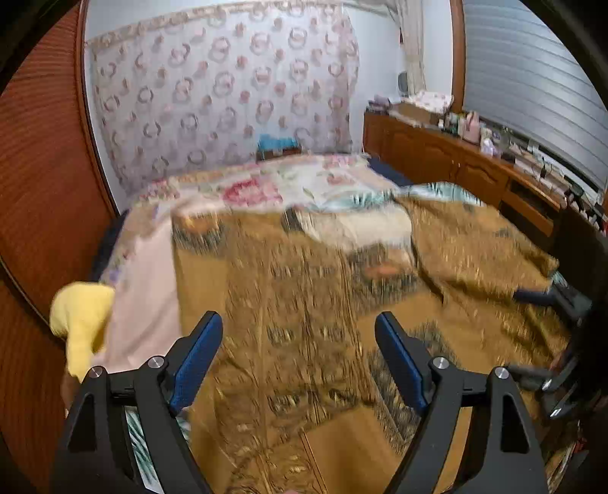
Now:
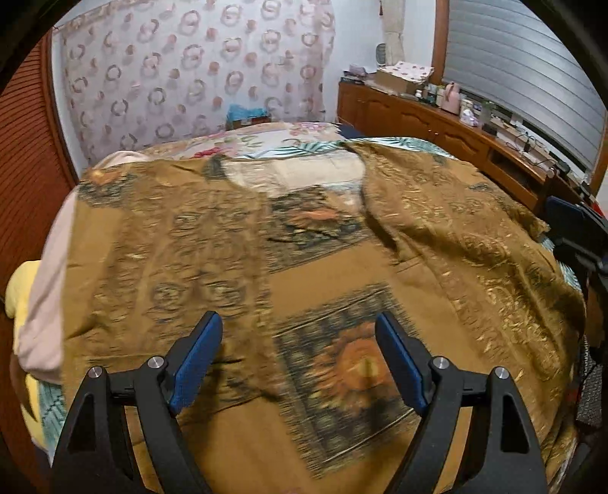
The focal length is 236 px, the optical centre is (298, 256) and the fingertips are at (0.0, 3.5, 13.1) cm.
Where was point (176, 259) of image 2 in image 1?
[283, 307]
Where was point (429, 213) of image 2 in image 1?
[463, 264]
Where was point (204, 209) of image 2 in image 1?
[296, 263]
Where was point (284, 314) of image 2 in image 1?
[371, 347]
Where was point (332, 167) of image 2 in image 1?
[387, 223]
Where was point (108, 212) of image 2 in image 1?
[211, 261]
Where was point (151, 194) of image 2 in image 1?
[245, 245]
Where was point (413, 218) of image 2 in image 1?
[451, 270]
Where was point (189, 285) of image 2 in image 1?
[299, 329]
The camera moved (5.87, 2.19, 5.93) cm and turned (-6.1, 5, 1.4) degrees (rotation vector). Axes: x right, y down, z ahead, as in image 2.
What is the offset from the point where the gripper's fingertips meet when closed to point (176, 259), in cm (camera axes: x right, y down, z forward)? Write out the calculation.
In image 1: (283, 307)
Lens distortion: too large to triangulate
Depth by eye ≈ 15.5 cm
Right of the camera ≈ -8.9 cm
Down from the camera ≈ 0.3 cm
Offset = (right, down, depth) − fingertips = (-8.9, 0.3, 15.5) − (0.0, 3.5, 13.1) = (-8.9, -3.2, 2.4) cm
Between the fingers? no
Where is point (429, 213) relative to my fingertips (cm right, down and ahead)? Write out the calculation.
In image 1: (463, 264)
Lens distortion: too large to triangulate
Depth by eye ≈ 21.7 cm
Right of the camera ≈ 13.8 cm
Down from the camera ≈ -4.4 cm
Offset = (right, down, depth) − fingertips = (13.8, -4.4, 21.7) − (0.0, 3.5, 13.1) = (13.8, -7.9, 8.6) cm
Between the fingers? no
